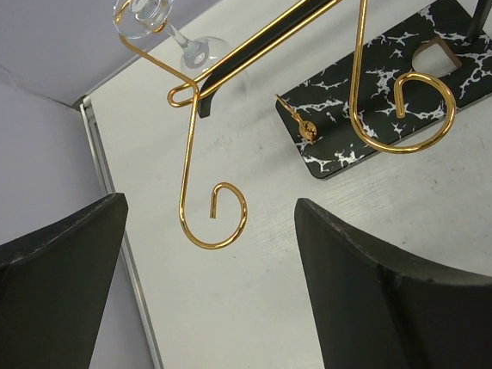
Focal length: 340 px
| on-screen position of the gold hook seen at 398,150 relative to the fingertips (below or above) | above |
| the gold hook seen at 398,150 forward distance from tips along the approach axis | 0.06 meters |
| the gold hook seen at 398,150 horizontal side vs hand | right |
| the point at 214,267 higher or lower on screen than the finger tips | lower |
